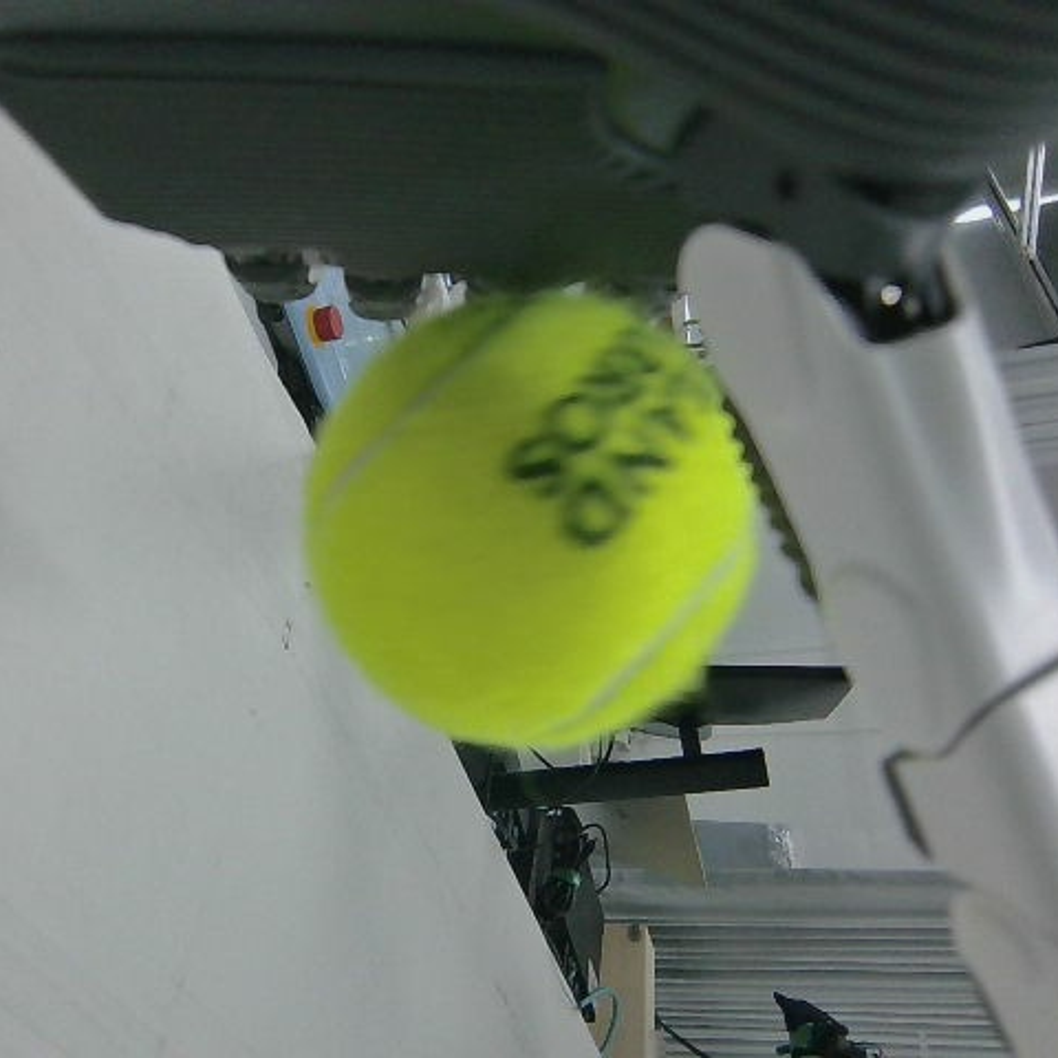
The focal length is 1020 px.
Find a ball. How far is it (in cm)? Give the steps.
Pixel: (534, 516)
Edge pixels: (443, 313), (620, 731)
Apparent size = sqrt((620 - 443)^2 + (731 - 313)^2) = 454 px
True size: about 8.0 cm
Depth = focal length * true size / apparent size = 1020 * 8.0 / 454 = 18.0 cm
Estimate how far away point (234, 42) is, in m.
0.091
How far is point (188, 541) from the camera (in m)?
0.521
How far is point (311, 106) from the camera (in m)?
0.095
